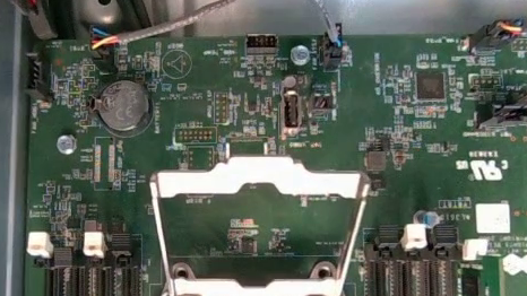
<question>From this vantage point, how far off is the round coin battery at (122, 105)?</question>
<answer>approximately 17.5 centimeters</answer>
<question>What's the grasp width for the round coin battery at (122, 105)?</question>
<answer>approximately 2.2 centimeters</answer>
